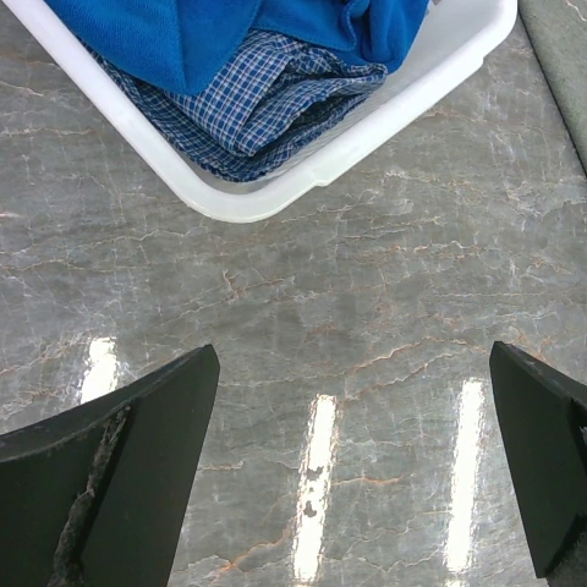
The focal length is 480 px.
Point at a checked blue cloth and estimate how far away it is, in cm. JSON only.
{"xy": [284, 91], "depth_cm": 28.8}
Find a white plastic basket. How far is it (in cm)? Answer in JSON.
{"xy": [461, 31], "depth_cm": 32.3}
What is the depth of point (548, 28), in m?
0.469
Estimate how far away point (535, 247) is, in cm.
44.1
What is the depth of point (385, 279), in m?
0.381
